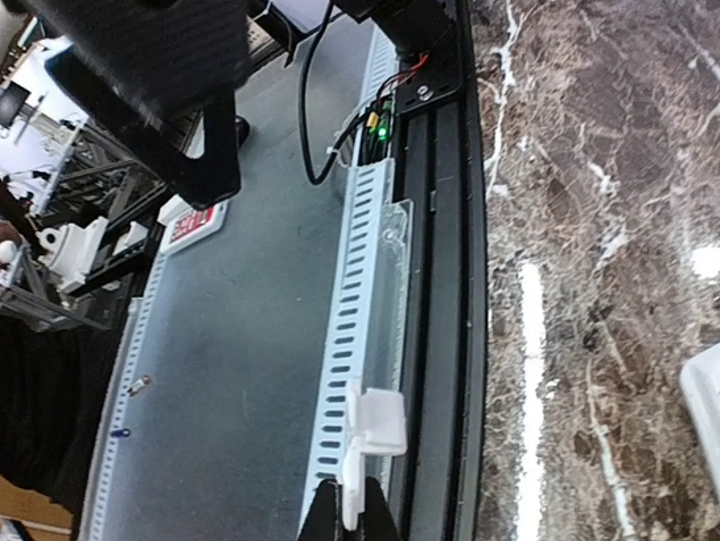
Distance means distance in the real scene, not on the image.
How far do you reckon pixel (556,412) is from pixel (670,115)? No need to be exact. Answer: 8 in
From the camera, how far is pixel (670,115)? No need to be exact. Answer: 9 in
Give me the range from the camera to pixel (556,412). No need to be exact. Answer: 8 in
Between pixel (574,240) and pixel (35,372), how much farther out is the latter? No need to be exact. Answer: 18 in
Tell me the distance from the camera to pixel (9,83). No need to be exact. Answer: 92 in
